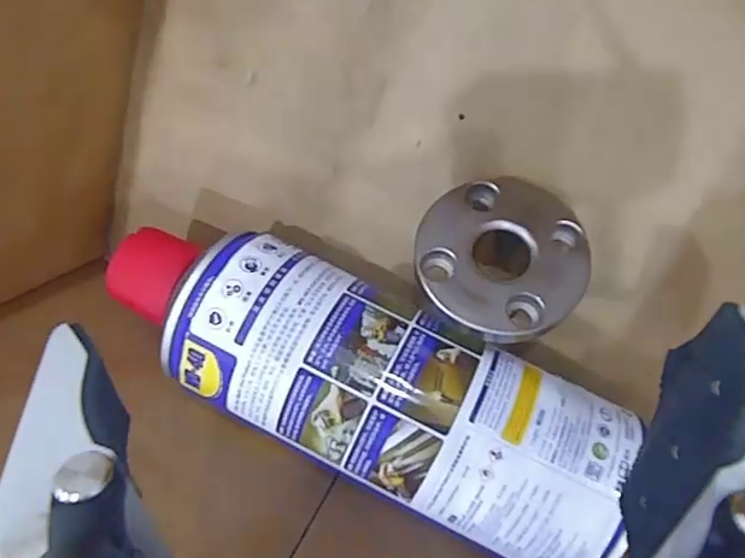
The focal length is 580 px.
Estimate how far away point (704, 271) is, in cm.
18.8
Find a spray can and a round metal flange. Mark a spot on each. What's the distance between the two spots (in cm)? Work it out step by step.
Spray can: at (516, 459), depth ~ 17.1 cm
Round metal flange: at (500, 256), depth ~ 18.8 cm
Difference in the image plane ~ 6.2 cm
Depth difference = 18.8 - 17.1 = 1.7 cm
Straight-line distance = sqrt(difference in the image plane**2 + depth difference**2) = sqrt(6.2**2 + 1.7**2) = 6.4 cm
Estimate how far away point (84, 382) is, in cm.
9.9
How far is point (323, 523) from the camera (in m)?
0.191
